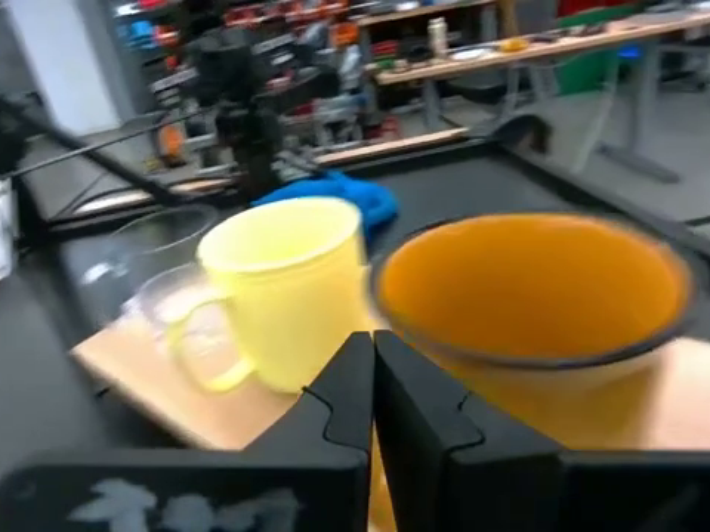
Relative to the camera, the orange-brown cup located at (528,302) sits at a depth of 0.222 m.
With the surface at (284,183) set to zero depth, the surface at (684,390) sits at -0.457 m.
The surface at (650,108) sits 2.517 m from the camera.
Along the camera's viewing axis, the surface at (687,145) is 2.646 m out.
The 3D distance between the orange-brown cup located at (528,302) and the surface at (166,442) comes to 0.241 m.
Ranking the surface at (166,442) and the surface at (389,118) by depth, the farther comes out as the surface at (389,118).
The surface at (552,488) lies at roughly 0.038 m from the camera.
